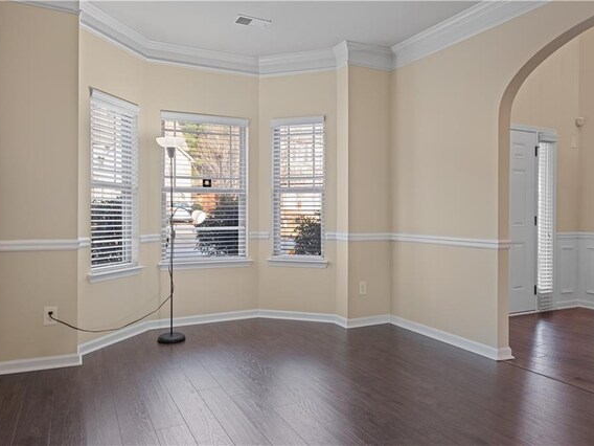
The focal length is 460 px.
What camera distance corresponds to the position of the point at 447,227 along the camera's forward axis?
4.32 metres

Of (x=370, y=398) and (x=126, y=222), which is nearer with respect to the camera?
(x=370, y=398)

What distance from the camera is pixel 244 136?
519 cm

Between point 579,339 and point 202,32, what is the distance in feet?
15.2

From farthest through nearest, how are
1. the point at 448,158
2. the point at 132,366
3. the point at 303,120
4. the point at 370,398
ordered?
1. the point at 303,120
2. the point at 448,158
3. the point at 132,366
4. the point at 370,398

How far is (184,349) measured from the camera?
4050 mm

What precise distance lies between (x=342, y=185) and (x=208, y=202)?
1460 millimetres

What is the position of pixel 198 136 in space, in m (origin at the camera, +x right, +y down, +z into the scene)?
(-1.06, -0.92, 4.97)

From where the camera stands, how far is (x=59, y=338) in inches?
141

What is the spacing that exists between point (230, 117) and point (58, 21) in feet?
6.31

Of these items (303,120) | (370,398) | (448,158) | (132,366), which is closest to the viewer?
(370,398)

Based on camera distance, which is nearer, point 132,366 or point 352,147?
point 132,366

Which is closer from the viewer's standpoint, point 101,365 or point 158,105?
point 101,365

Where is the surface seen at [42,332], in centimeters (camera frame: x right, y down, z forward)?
(-192, 83, 353)

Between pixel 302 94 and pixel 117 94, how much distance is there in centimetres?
190

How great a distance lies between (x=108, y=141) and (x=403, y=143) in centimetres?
290

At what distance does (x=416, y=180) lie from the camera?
185 inches

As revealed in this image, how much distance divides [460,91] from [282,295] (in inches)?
109

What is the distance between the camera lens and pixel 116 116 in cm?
434

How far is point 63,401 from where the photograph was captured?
9.59 ft

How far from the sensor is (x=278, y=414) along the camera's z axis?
2.74 metres

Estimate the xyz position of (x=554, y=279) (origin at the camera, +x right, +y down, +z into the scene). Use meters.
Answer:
(3.21, 0.70, 5.75)

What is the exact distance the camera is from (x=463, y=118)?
414 centimetres
